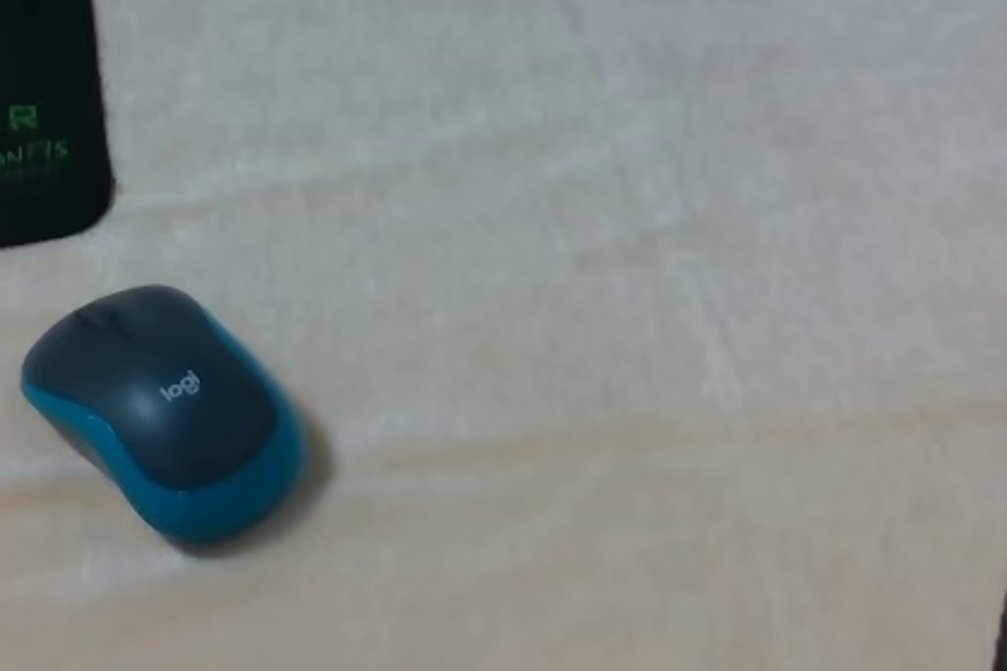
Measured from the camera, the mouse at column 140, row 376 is 0.403 m away.
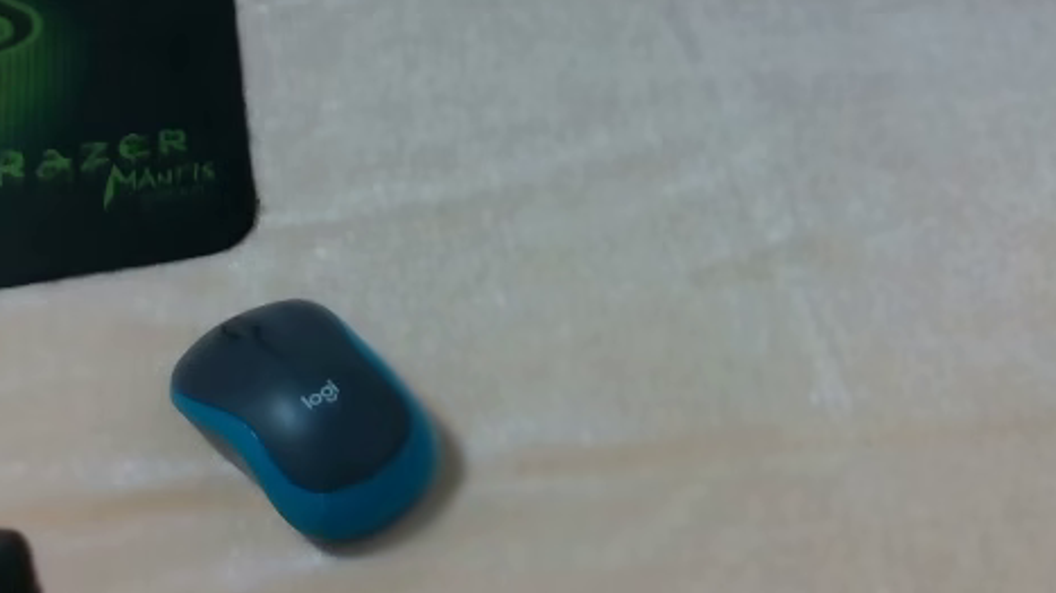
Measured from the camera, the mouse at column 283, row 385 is 0.402 m away.
